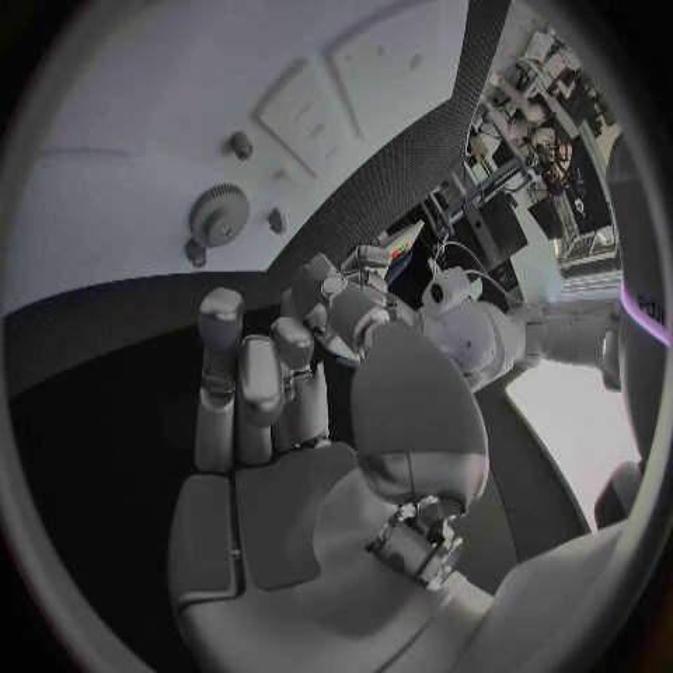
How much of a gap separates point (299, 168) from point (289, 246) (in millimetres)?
150

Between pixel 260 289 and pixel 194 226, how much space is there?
0.847 feet

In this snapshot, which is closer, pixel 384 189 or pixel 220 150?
pixel 220 150

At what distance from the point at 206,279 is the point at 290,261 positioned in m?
0.183

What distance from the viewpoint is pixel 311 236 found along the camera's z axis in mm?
339

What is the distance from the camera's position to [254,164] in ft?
0.441

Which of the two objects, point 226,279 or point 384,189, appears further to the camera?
point 384,189

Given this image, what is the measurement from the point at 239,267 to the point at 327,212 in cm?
16.2

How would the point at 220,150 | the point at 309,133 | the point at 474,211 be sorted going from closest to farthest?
the point at 220,150 → the point at 309,133 → the point at 474,211

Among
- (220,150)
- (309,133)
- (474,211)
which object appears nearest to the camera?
(220,150)

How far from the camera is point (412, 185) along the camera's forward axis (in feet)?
1.248

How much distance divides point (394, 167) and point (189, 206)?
1.047ft

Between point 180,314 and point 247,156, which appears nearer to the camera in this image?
point 247,156

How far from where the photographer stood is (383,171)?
0.892 feet

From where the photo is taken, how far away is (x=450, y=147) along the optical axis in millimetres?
286

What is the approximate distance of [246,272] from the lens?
0.956 ft

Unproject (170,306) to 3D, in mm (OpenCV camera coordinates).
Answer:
(-226, -33, 205)

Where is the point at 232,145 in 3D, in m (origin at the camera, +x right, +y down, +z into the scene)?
(-0.076, -0.117, 0.104)

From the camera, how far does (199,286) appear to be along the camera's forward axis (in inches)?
8.99

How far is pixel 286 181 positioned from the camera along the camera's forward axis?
179mm

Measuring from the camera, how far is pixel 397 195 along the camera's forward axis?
39.1 centimetres

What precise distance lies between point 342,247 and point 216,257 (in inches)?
14.29

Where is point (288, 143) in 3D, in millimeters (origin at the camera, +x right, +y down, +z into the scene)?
(-38, -136, 131)
